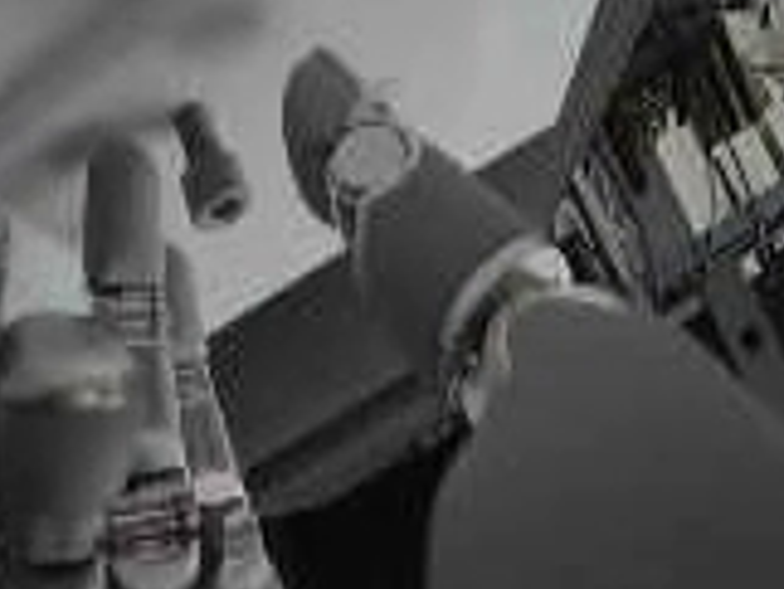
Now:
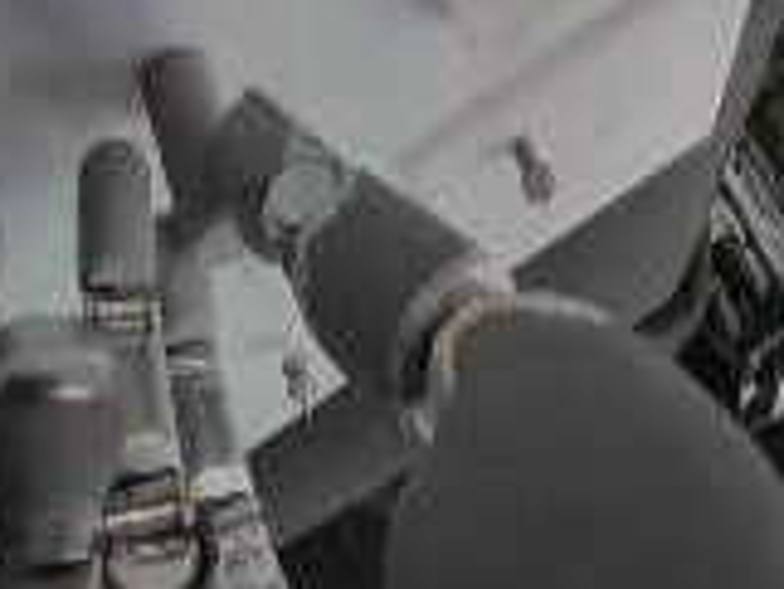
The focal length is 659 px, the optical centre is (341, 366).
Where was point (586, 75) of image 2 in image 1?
out of view
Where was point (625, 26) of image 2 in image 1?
out of view
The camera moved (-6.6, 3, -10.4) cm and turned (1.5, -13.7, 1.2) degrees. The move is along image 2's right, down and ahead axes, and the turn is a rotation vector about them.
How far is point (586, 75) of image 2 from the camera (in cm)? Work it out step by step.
In image 1: out of view, so can't triangulate
Depth by eye ~ 22.6 cm
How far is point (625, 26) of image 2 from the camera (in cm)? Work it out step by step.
In image 1: out of view, so can't triangulate
Depth by eye ~ 20.6 cm
